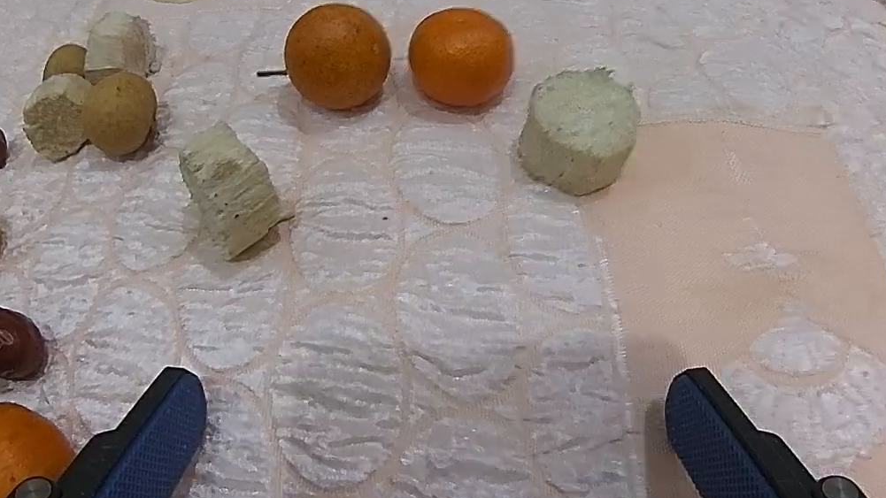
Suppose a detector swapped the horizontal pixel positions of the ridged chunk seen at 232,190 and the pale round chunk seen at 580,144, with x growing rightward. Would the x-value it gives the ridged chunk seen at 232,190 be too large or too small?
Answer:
too large
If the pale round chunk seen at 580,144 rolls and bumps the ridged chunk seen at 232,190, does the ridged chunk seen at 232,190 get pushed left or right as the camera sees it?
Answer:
left
